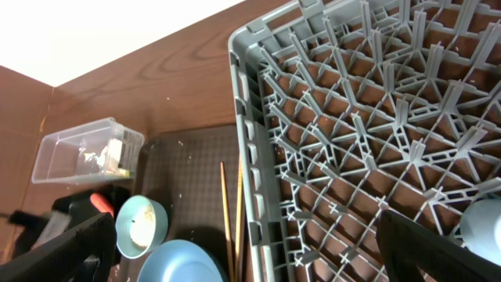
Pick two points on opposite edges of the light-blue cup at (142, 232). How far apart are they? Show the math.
Actual size ≈ 12.0 cm
Edge pixels: (142, 196), (142, 254)
Size in pixels = 254 − 196 = 58 px
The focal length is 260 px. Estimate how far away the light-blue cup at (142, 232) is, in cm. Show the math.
Distance from the camera = focal length × actual size ÷ size in pixels = 260 × 12.0 ÷ 58 = 53.8 cm
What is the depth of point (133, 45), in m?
0.77
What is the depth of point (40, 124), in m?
0.95
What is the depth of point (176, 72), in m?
0.65
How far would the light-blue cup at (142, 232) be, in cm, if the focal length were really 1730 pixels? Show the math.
Distance from the camera = focal length × actual size ÷ size in pixels = 1730 × 12.0 ÷ 58 = 357.9 cm
